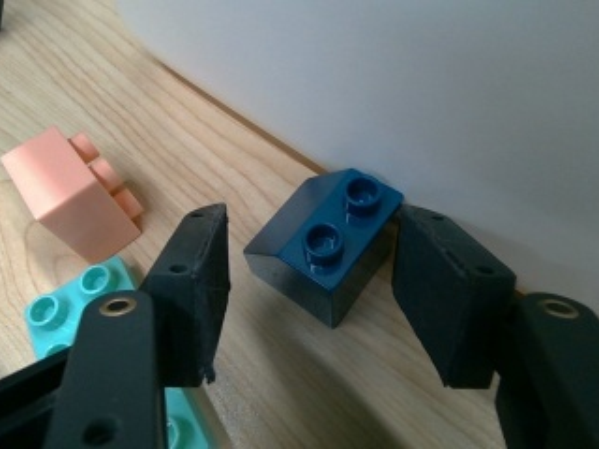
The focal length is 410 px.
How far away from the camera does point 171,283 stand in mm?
73

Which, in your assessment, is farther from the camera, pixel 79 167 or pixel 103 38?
pixel 103 38

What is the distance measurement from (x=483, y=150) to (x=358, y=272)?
0.120 ft

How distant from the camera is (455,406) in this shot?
0.103m

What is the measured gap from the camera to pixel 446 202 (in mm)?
85

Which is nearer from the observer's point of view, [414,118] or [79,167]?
[414,118]

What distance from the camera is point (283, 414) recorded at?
0.105m

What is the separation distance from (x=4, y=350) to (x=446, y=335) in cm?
12.8

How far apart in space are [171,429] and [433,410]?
0.064 metres

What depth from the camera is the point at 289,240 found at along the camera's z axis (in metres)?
0.101

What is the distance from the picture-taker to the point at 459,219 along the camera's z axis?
0.087m

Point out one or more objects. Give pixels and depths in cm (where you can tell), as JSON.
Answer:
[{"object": "white bin", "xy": [448, 113], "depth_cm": 7.8}, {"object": "light teal brick", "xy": [75, 305]}, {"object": "pink brick", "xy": [73, 197], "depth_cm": 11.0}, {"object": "dark blue brick", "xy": [324, 253], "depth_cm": 9.4}]

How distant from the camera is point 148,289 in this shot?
0.242ft

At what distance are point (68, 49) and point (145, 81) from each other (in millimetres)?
57

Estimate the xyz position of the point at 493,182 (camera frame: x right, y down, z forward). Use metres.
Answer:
(0.039, -0.008, 0.083)

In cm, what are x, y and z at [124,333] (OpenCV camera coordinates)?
(-2.7, 1.7, 6.2)

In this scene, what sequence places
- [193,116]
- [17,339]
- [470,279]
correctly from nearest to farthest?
[470,279] < [17,339] < [193,116]

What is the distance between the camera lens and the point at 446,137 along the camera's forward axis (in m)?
0.083
